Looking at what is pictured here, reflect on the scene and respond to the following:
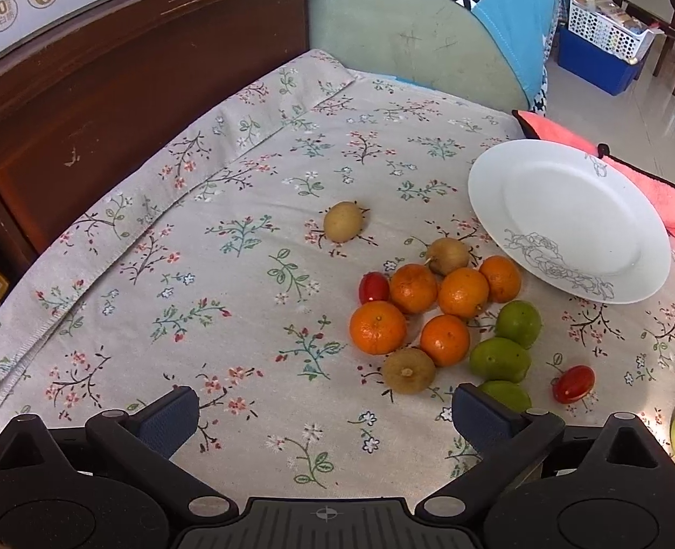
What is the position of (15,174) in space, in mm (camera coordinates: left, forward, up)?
(226, 211, 74)

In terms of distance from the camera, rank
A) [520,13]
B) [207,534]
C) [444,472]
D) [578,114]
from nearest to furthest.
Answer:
[207,534], [444,472], [520,13], [578,114]

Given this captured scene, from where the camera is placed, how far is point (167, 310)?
25.7cm

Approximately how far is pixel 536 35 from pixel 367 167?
0.922ft

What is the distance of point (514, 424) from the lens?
0.324ft

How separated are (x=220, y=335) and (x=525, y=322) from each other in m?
0.188

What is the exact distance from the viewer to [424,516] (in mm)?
58

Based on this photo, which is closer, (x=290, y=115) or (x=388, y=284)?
(x=388, y=284)

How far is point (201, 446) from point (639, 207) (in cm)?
42.2

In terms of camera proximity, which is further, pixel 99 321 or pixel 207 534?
pixel 99 321

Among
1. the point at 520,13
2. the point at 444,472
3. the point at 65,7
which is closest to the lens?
the point at 444,472

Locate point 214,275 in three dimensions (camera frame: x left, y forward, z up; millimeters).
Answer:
(87, 276, -1)

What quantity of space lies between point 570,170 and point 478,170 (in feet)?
0.367

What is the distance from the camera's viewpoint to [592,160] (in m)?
0.351

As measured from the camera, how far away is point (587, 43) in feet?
4.203

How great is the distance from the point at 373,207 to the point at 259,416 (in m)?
0.185

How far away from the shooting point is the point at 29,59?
0.172 m

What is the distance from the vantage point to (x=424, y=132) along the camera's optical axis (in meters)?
0.408

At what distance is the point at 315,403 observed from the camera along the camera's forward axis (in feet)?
0.720

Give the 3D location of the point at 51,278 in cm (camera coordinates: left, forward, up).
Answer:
(21.3, 24.6, -0.1)

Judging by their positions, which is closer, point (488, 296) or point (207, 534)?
point (207, 534)

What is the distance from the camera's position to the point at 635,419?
0.275ft

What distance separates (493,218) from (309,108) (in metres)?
0.257
